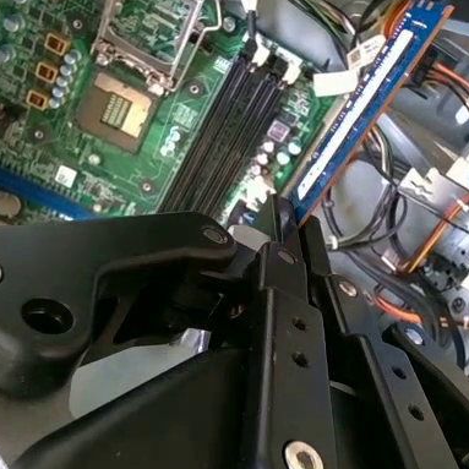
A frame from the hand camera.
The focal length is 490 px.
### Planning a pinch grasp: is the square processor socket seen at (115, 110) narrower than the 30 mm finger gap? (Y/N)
N.

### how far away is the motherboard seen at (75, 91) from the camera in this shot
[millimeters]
About 301 mm.

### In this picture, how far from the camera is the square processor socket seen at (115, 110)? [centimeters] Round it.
Depth: 31 cm.

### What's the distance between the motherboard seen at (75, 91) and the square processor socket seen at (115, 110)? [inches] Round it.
About 1 in apart.

